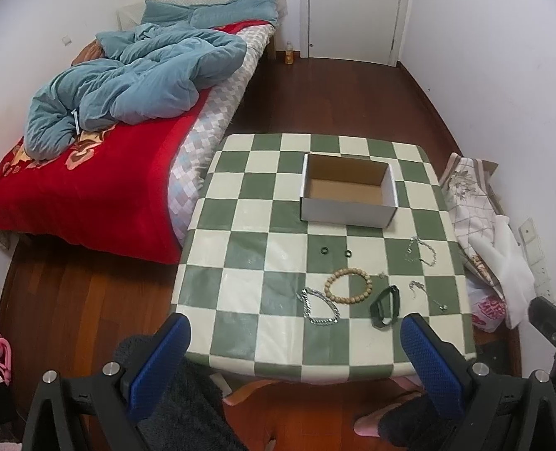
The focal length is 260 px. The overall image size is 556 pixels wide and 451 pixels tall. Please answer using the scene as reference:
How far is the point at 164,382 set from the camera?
76mm

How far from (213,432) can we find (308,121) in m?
1.518

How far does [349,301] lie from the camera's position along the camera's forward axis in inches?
15.95

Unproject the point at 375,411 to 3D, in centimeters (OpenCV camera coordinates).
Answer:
(30.7, 60.1, 62.0)

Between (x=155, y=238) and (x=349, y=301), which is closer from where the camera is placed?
(x=349, y=301)

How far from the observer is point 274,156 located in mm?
617

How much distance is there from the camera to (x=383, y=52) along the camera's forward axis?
1894mm

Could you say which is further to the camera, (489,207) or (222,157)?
(489,207)

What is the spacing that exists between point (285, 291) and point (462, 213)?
0.749 metres

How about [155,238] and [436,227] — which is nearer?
[436,227]

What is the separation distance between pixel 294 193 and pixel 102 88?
0.803m

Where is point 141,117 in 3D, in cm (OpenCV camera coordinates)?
(-42.1, -33.5, 65.1)

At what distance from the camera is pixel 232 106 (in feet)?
2.716

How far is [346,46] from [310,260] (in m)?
2.365

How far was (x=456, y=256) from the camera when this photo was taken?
0.437 m

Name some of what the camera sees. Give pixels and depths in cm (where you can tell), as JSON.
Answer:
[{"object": "table", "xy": [246, 332], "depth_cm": 39.3}, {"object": "silver chain", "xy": [319, 311]}, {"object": "bead bracelet", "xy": [348, 286]}]

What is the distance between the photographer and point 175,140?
0.616 meters

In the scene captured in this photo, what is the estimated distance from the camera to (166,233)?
2.083 feet
